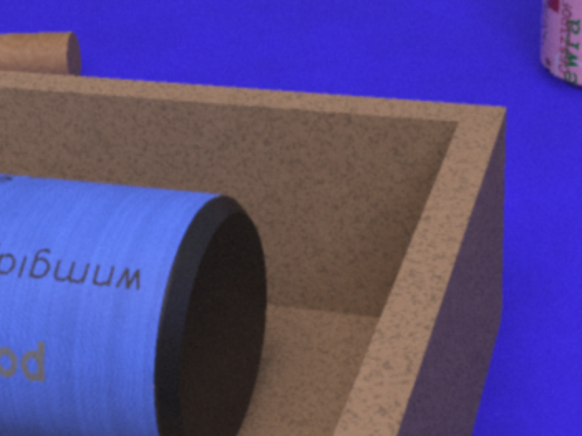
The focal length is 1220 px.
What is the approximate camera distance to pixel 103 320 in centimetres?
29.5

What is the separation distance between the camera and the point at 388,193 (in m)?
0.367

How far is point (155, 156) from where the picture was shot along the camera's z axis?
38.5cm

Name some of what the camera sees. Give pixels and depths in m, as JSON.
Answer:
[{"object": "can", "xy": [32, 314], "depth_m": 0.301}]

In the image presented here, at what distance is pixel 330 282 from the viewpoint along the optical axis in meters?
0.390

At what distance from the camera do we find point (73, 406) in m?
0.302
